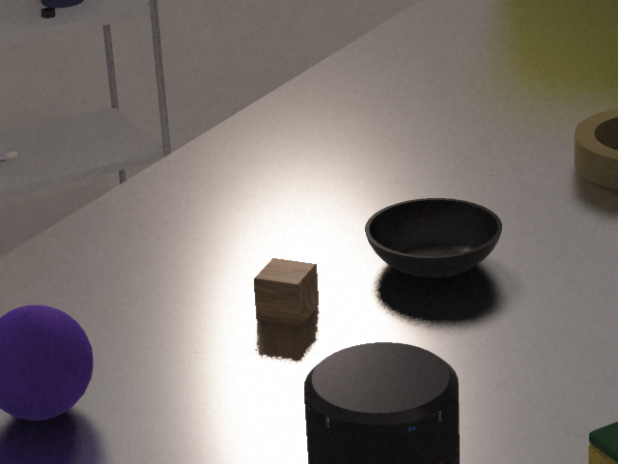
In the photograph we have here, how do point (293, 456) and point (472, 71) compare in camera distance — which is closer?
point (293, 456)

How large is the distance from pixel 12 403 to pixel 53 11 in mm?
1622

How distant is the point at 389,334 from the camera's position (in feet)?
3.586

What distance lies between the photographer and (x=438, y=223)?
1.204m

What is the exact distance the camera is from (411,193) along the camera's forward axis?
1280mm

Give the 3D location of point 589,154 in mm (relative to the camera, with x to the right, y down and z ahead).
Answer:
(205, -57, 1276)

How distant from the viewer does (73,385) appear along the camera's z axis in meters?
0.998

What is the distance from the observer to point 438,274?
1140 millimetres

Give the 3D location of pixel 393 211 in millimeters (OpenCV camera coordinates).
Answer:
(58, -14, 1198)

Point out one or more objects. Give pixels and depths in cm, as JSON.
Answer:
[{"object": "block", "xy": [286, 292], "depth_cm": 109.9}]

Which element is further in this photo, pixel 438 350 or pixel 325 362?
pixel 438 350

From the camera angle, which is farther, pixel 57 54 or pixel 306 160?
pixel 57 54

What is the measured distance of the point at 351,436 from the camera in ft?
2.652

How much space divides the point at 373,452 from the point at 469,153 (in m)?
0.565

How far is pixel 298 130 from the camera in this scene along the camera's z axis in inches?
55.07

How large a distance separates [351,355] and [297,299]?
247 millimetres

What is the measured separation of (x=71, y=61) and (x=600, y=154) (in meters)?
2.628

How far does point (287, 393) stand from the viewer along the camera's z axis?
1035 mm
